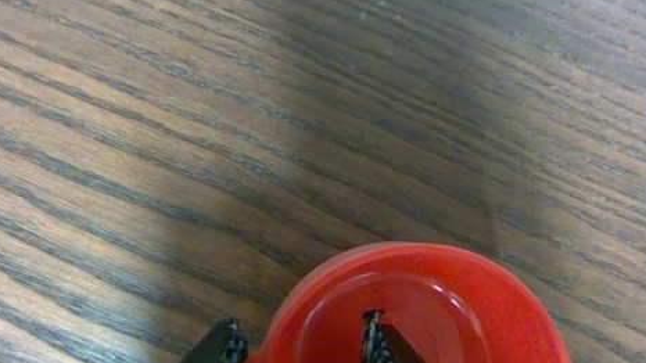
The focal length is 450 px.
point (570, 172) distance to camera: 134 mm
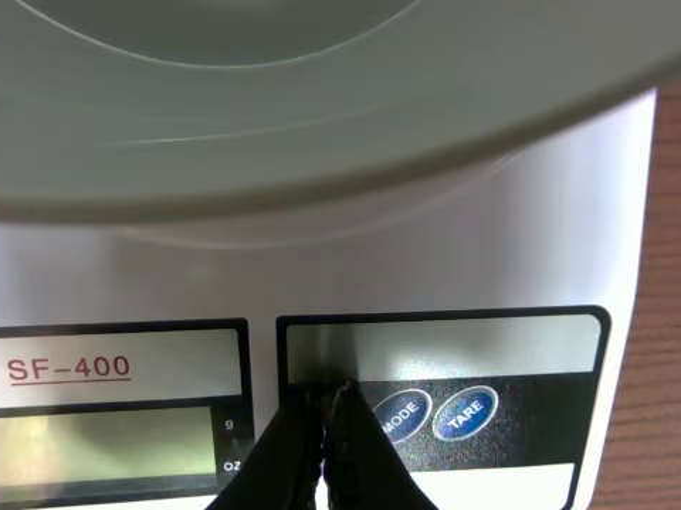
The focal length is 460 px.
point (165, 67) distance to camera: 84 mm
